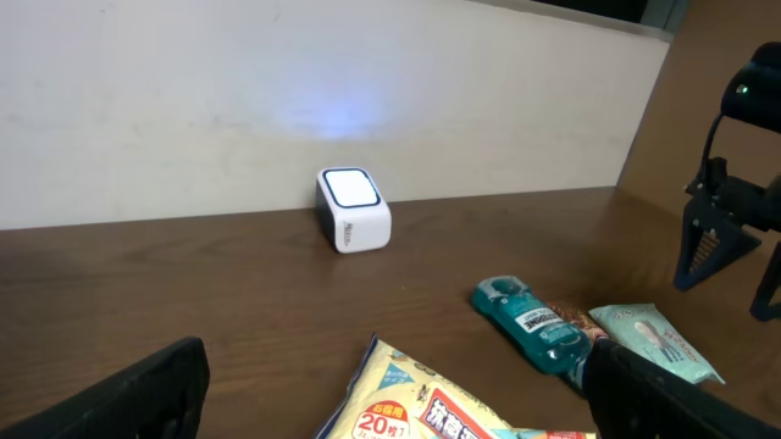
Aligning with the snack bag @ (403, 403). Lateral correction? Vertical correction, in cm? right by 0.8 centimeters and down by 17.9 centimeters
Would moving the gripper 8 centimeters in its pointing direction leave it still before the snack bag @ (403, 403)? yes
